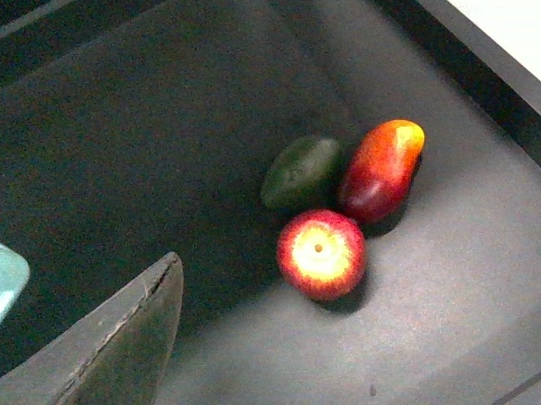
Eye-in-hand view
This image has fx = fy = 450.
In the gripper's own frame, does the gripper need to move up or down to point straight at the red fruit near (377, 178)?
Down
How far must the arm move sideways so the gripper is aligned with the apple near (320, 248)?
Left: 16 millimeters
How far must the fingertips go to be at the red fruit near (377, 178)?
317 millimeters
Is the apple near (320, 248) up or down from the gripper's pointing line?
Down
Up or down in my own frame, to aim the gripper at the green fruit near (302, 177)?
Down
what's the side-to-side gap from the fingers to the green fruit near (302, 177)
Left: 35 millimeters
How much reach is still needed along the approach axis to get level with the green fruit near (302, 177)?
306 millimeters
